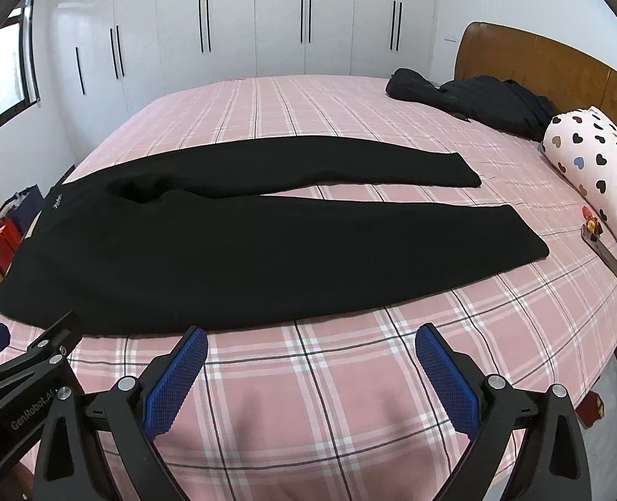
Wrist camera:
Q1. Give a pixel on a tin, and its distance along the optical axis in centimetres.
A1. Not visible.

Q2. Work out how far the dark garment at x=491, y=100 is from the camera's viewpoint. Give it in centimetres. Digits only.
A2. 69.9

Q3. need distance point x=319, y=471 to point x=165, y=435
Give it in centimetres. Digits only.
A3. 10.8

